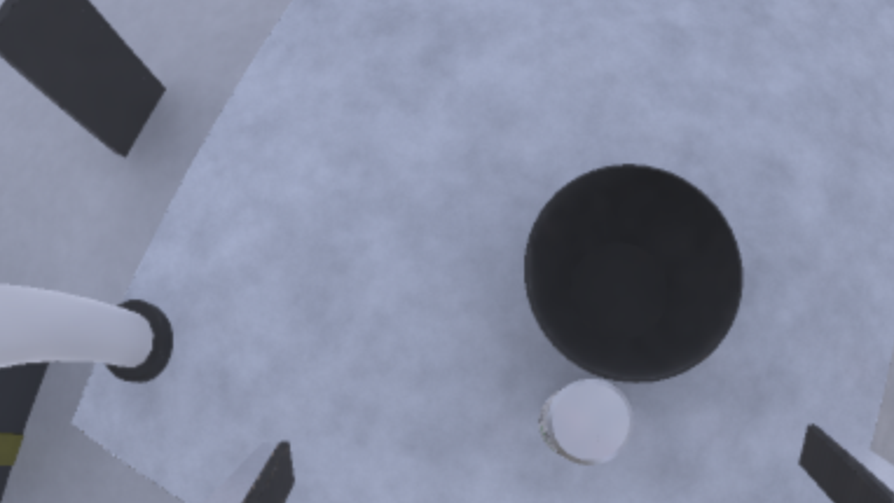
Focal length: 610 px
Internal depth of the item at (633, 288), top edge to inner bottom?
around 8.3 cm
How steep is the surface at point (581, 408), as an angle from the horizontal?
around 0°
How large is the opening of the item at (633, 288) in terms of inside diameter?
around 18.6 cm
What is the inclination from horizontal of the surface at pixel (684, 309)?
around 48°
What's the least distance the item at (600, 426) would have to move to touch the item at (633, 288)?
around 0.6 cm
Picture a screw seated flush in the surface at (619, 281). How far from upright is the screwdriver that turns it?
around 0°
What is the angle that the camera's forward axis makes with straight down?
around 17°
